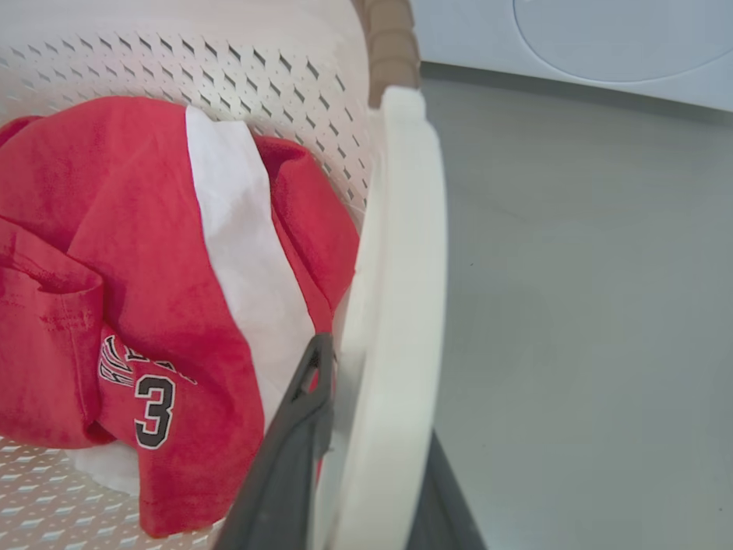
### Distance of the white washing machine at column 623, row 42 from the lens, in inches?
8.9

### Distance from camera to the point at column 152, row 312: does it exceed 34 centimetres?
No.

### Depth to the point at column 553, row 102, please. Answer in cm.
25.2

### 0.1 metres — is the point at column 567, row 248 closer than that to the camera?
No.

